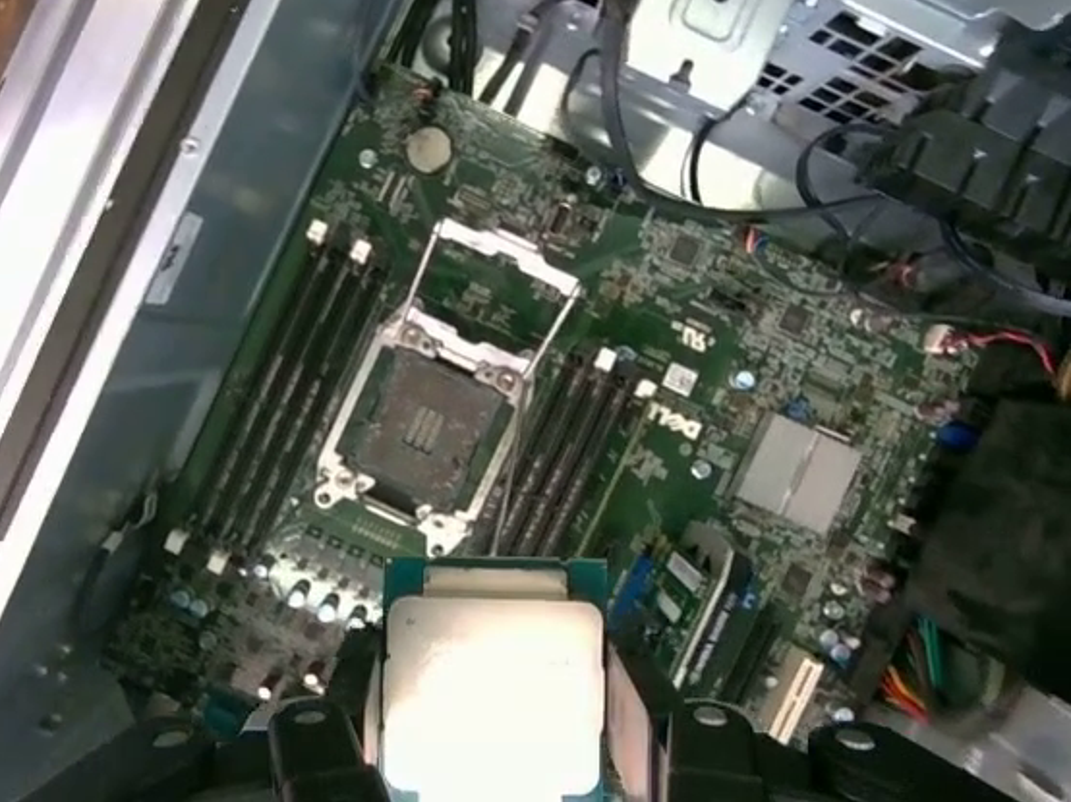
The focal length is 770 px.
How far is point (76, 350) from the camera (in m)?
0.194
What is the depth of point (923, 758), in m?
0.100
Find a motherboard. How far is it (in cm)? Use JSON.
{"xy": [497, 360], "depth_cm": 33.7}
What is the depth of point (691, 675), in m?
0.278
